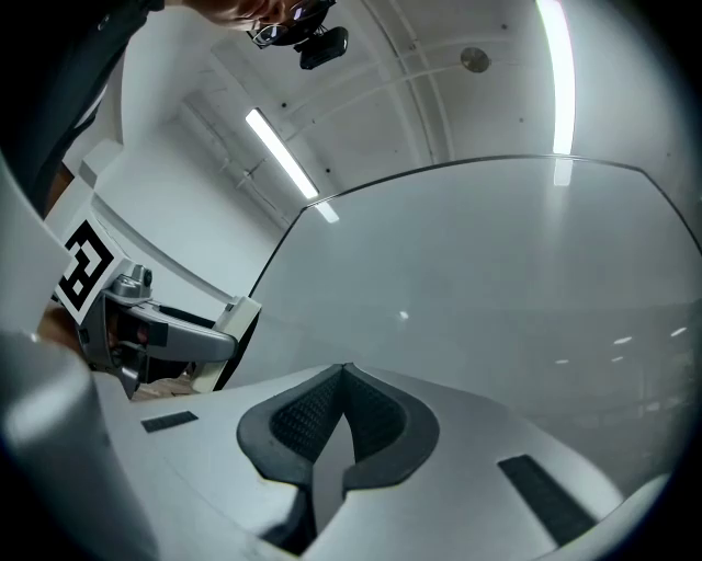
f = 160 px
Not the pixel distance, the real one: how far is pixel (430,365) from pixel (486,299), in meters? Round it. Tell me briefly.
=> As the crow flies, pixel (430,365) to pixel (486,299) is 0.10 meters.
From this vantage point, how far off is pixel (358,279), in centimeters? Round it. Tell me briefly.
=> The distance between the lens and pixel (358,279) is 29 centimeters.
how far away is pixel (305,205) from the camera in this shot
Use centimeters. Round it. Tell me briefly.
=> Measured from the camera, pixel (305,205) is 252 centimeters away.
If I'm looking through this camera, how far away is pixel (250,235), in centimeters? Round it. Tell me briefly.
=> The distance from the camera to pixel (250,235) is 254 centimeters.
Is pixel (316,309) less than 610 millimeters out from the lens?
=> Yep.
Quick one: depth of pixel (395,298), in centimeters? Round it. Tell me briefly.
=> Pixel (395,298) is at a depth of 23 centimeters.
